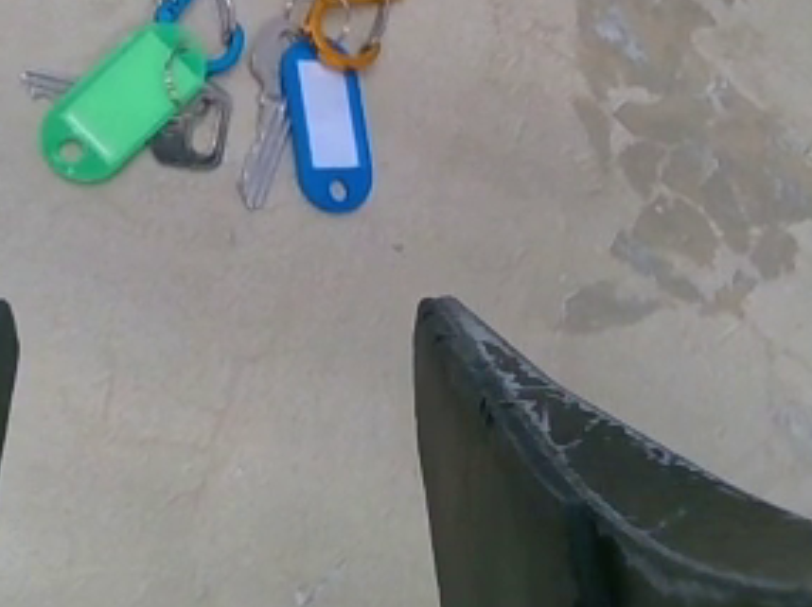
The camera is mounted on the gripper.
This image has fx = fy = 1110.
Input: Does moving the blue-tagged key near 325,103 rightward, as the camera sees it, eat into the gap between it and the green-tagged key near 154,75?
Output: no
Input: Which way, right or left in the camera view, would the green-tagged key near 154,75 need to slide to close the horizontal gap with the blue-tagged key near 325,103?
Output: right
